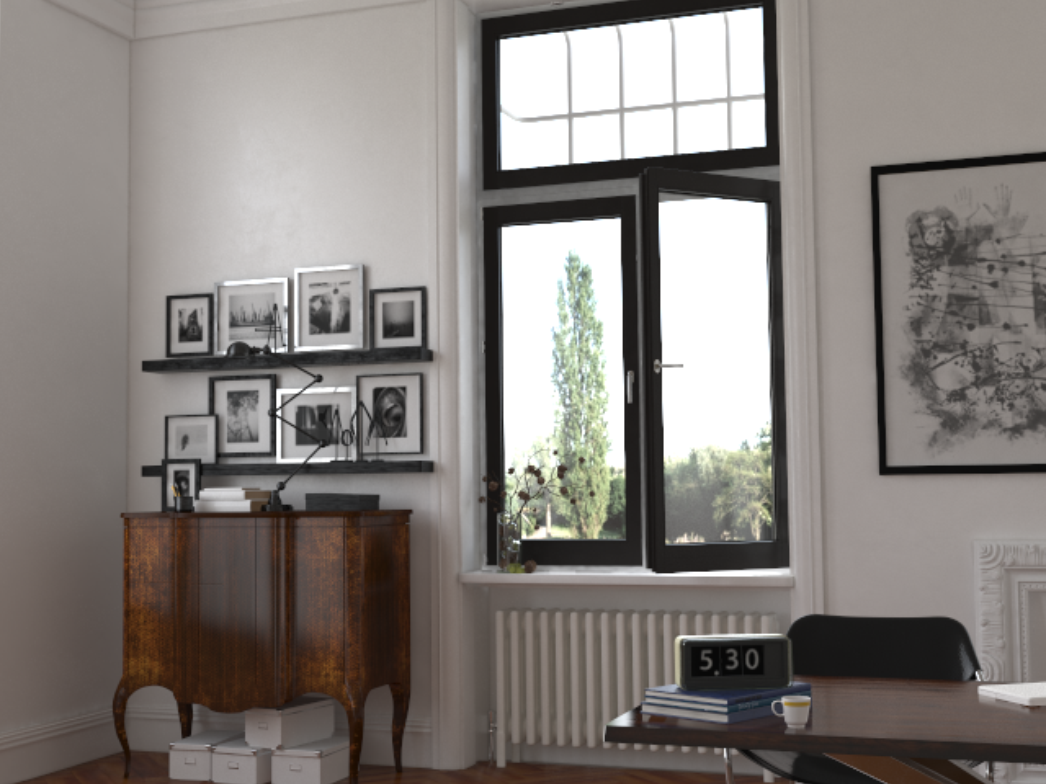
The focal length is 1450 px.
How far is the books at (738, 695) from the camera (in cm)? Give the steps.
Endpoints: (643, 698), (810, 694)
Real span ≈ 40.8 cm
Span in pixels = √((810 − 643)² + (698 − 694)²) = 167 px
Distance = focal length × real span / span in pixels = 1450 × 40.8 / 167 = 354.3 cm
